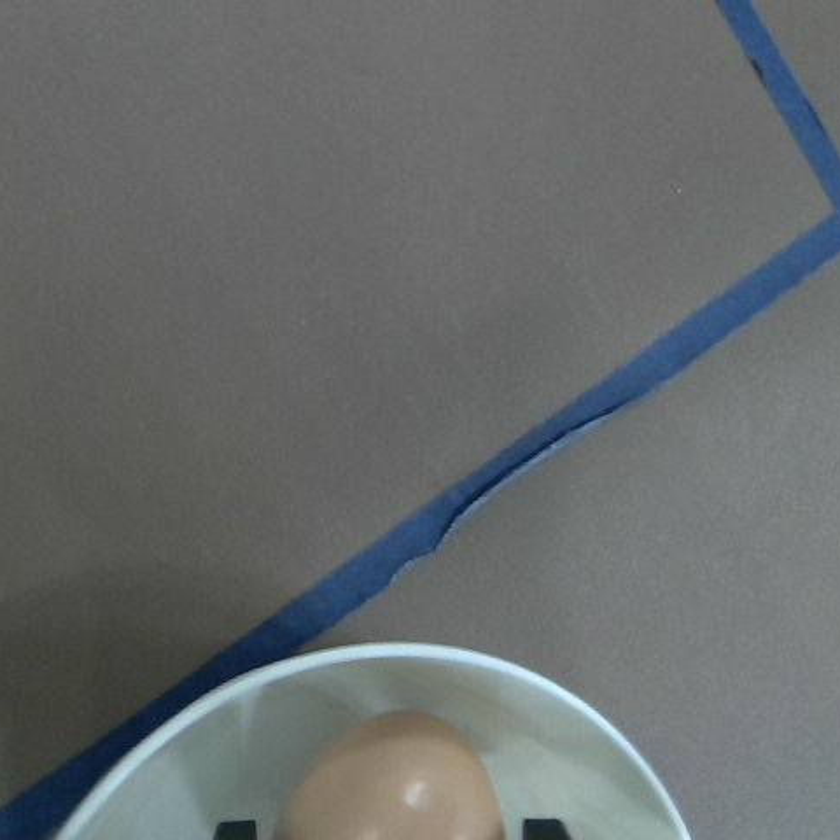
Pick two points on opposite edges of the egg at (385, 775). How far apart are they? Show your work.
True size ≈ 3.6 cm
Edges: (305, 775), (487, 775)
Size in the image = 487 - 305 = 182 px
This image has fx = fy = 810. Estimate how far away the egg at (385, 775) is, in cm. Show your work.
Depth = focal length · true size / size in the image = 810 · 3.6 / 182 = 16.0 cm
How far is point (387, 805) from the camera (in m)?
0.15
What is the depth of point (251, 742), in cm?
16.3
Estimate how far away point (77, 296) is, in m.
0.17
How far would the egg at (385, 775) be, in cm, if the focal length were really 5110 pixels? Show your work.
Depth = focal length · true size / size in the image = 5110 · 3.6 / 182 = 101.1 cm
